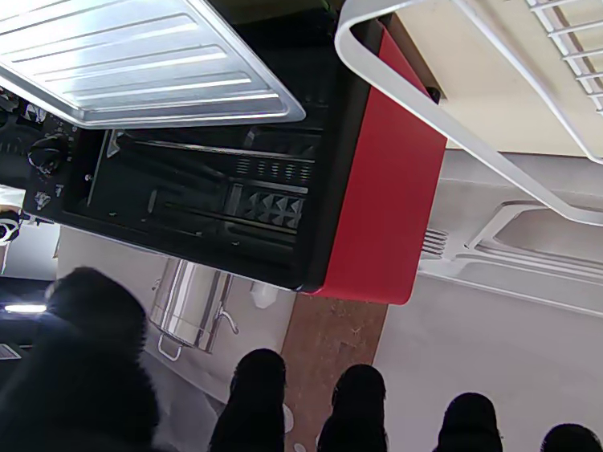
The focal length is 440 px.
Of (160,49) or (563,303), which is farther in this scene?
(563,303)

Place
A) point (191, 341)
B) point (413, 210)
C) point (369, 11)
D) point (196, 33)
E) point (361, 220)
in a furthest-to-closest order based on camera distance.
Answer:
point (191, 341) → point (413, 210) → point (361, 220) → point (196, 33) → point (369, 11)

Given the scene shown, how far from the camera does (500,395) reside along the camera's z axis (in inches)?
18.21

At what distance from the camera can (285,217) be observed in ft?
0.90

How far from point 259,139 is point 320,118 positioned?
0.168 ft

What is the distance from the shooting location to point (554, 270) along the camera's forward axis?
0.45 meters

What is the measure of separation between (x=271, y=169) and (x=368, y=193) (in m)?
0.07

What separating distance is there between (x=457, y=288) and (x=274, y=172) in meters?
0.33

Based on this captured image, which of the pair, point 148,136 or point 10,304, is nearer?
point 148,136

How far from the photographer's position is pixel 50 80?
324mm

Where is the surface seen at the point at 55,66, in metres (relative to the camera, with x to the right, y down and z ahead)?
(-0.153, -0.100, 0.305)

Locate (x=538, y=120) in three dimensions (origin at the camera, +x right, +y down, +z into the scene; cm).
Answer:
(21.6, -9.6, 38.1)

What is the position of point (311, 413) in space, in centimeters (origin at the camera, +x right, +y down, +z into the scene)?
(1.4, 25.8, 59.5)

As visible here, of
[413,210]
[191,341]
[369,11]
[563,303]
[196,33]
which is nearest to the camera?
[369,11]

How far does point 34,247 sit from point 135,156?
431.6 cm

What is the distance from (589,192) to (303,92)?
1.106 ft

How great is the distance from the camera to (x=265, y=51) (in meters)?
0.33

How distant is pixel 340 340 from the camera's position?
580mm

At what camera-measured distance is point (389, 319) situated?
0.56 metres

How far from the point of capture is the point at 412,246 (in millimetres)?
354

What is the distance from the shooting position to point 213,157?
0.34m

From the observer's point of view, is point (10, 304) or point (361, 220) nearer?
point (361, 220)

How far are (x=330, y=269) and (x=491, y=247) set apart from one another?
303 millimetres
